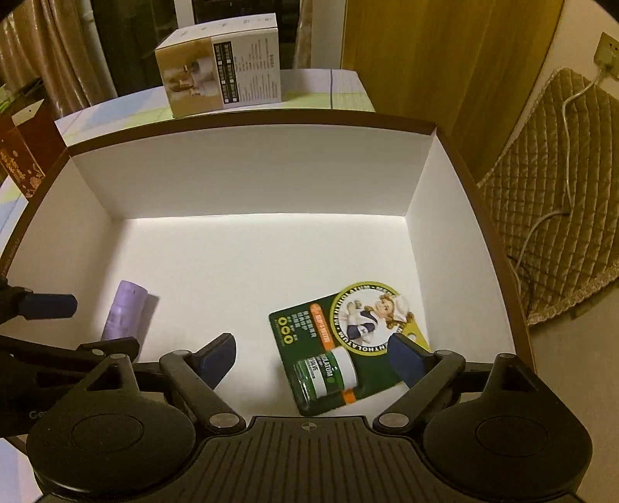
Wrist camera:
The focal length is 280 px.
camera range to point x=69, y=283: 21 centimetres.
larger camera distance point x=452, y=84 or point x=179, y=107: Point x=452, y=84.
distance from camera to point x=80, y=139: 39 centimetres.
greater camera distance (point x=132, y=386, point x=432, y=307): Point x=432, y=307.
